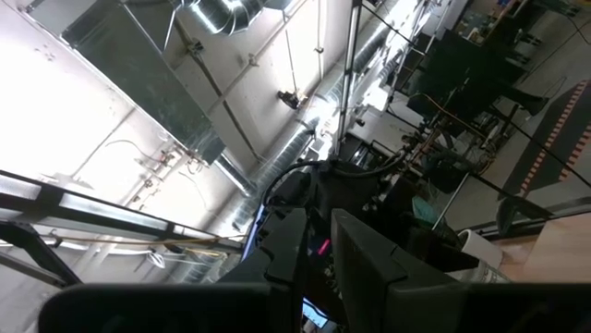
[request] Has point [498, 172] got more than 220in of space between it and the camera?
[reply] no
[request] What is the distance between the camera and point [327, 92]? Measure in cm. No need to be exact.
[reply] I'd say 491cm.
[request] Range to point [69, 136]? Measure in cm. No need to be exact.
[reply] About 216cm.
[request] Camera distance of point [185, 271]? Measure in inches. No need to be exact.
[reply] It's roughly 165in from the lens.
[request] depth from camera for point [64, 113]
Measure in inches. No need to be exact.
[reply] Depth: 80in.
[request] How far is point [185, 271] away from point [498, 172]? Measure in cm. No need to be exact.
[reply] Looks like 427cm.
